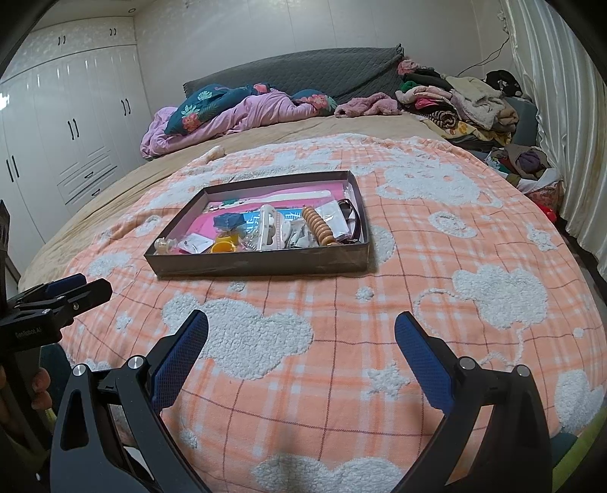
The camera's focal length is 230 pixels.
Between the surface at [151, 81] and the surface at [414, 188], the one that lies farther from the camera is the surface at [151, 81].
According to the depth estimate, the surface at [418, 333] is 85 mm from the camera.
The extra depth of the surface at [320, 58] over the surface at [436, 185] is 1132 mm.
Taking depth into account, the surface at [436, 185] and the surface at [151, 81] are 3223 mm apart.
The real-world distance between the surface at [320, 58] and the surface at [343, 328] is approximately 2205 mm.
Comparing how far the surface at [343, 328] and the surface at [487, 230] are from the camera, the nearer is the surface at [343, 328].
